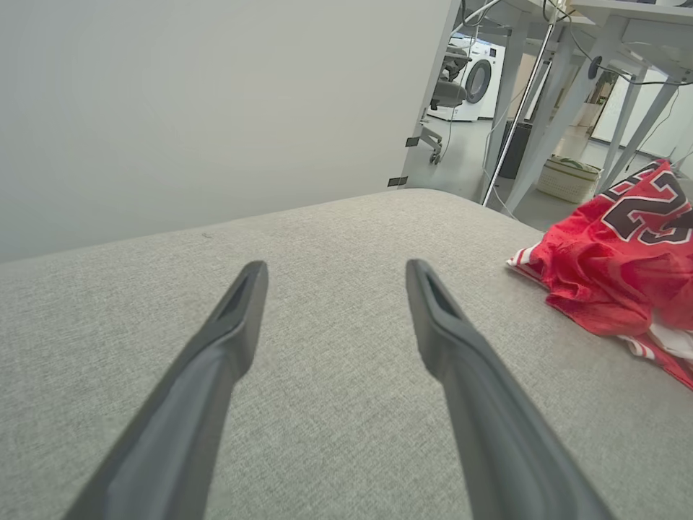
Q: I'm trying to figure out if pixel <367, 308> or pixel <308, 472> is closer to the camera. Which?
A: Pixel <308, 472>
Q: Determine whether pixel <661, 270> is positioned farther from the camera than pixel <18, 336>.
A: Yes
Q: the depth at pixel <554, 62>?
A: 122.3 centimeters
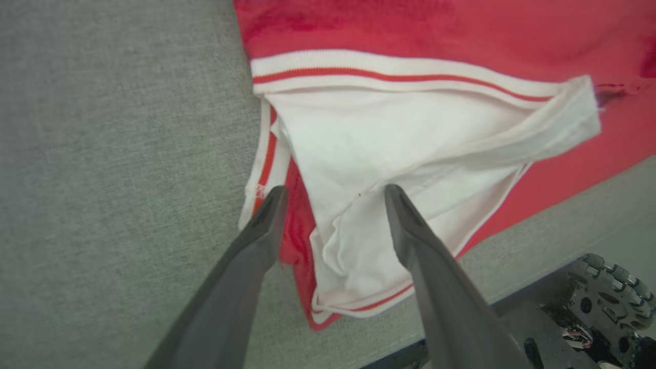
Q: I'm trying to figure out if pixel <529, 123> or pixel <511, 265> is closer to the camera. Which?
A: Pixel <529, 123>
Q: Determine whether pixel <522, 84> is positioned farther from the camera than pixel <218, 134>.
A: Yes
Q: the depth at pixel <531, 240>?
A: 15.5 centimeters
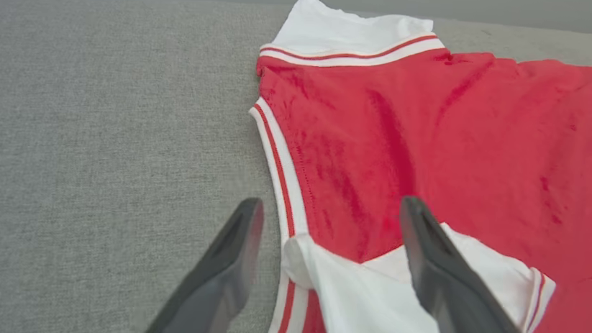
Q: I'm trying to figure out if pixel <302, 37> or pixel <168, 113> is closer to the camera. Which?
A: Pixel <168, 113>
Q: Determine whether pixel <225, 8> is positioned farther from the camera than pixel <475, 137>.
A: Yes
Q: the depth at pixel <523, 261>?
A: 20.0 centimeters
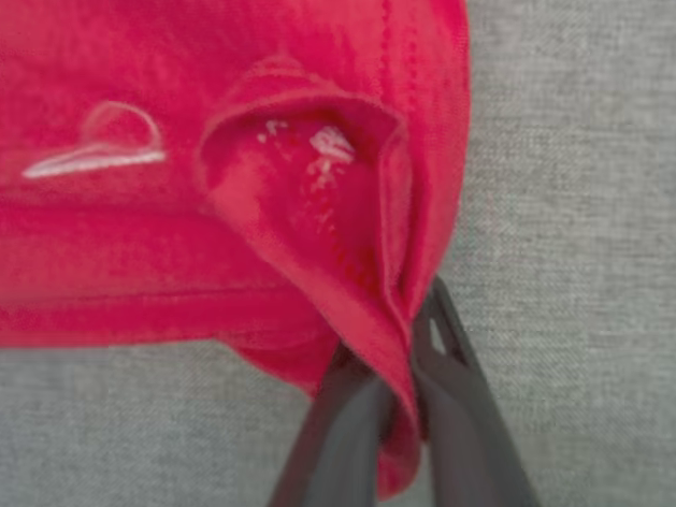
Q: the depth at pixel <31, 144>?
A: 10.9 centimeters
